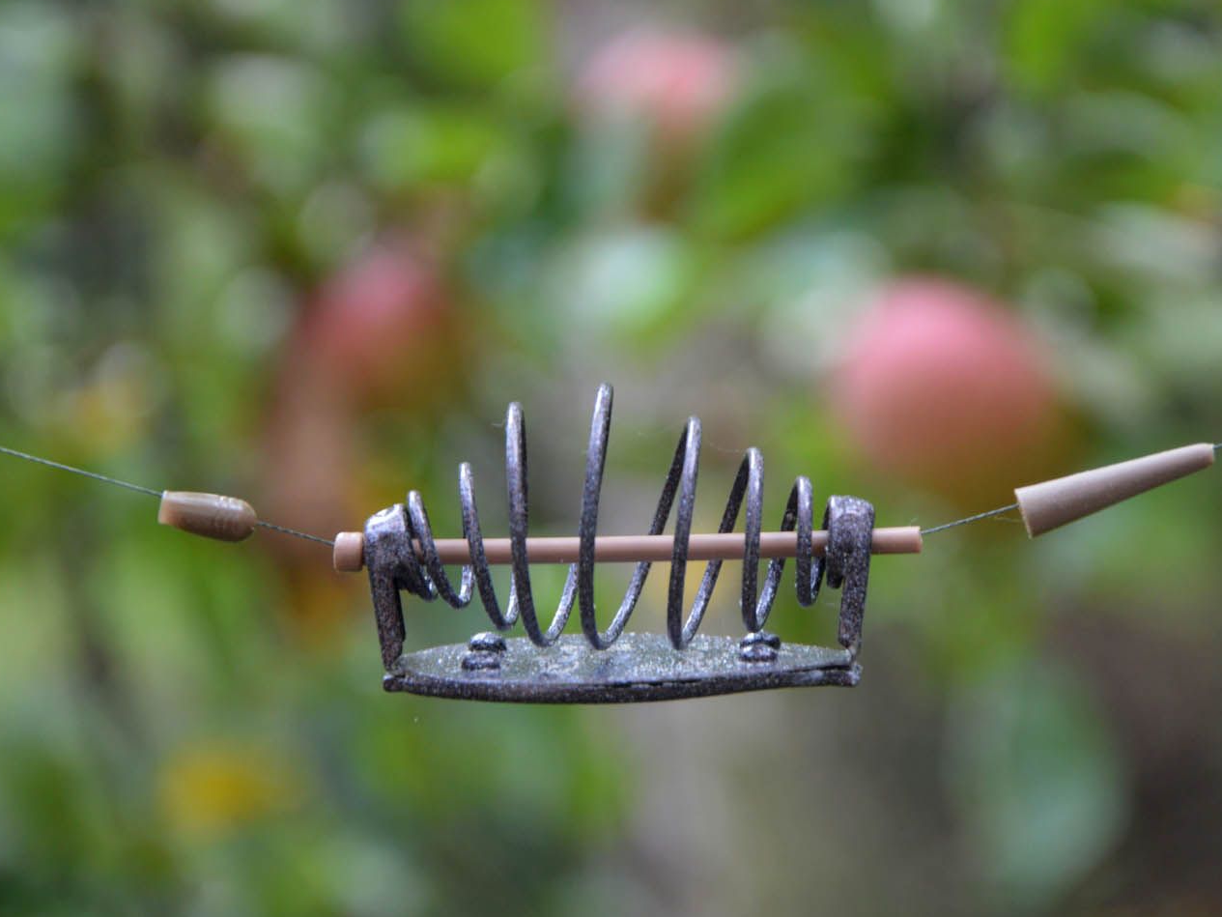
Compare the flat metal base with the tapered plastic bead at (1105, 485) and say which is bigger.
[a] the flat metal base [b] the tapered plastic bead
[a] the flat metal base
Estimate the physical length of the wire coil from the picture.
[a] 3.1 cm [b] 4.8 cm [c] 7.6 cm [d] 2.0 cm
[b] 4.8 cm
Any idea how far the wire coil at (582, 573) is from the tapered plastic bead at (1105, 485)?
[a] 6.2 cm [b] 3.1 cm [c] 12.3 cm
[a] 6.2 cm
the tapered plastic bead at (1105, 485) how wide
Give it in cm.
0.4 cm
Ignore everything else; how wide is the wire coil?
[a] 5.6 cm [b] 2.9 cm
[b] 2.9 cm
